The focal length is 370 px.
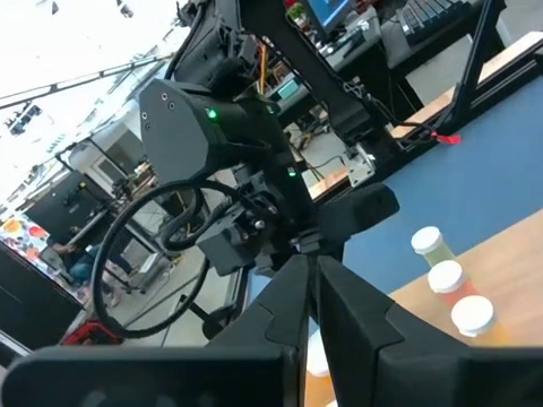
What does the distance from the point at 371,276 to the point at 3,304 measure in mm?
4247

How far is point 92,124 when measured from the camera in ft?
13.22

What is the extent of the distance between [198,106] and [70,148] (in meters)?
4.31

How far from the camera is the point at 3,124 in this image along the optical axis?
144.33 inches

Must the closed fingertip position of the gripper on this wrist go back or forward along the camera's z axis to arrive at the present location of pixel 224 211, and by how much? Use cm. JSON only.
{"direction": "forward", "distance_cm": 17.6}

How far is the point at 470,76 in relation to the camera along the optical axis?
58.8 centimetres

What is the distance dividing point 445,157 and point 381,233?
16.7cm

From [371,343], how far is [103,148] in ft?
14.80

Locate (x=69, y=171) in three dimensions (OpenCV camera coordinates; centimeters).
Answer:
(-213.9, -34.1, 390.7)

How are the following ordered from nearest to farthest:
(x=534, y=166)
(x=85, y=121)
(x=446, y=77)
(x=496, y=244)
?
(x=496, y=244) → (x=534, y=166) → (x=446, y=77) → (x=85, y=121)

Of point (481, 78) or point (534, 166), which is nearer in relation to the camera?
point (534, 166)

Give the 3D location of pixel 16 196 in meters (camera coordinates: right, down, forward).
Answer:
(-2.608, -0.074, 3.767)

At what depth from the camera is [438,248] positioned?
0.31 meters

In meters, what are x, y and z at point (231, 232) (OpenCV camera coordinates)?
(-0.029, 0.021, 0.265)

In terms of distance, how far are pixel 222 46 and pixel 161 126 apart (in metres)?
0.10

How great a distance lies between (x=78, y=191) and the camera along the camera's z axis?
3.88 meters

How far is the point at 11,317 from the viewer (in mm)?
3583

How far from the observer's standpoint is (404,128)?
727mm

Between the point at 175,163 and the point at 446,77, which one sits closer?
the point at 175,163

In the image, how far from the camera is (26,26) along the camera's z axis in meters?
3.35

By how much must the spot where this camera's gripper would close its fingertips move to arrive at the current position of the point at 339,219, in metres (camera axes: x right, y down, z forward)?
(0.037, -0.008, 0.156)

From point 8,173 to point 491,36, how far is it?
4.42 m

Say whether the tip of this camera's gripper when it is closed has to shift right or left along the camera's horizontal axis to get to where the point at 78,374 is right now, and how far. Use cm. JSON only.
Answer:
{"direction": "left", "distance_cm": 3.1}

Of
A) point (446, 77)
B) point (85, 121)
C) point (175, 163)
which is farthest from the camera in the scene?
point (85, 121)

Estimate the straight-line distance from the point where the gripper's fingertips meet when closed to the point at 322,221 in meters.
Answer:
0.17

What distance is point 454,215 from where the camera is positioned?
47.0 centimetres

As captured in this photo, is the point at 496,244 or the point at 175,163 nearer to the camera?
the point at 175,163
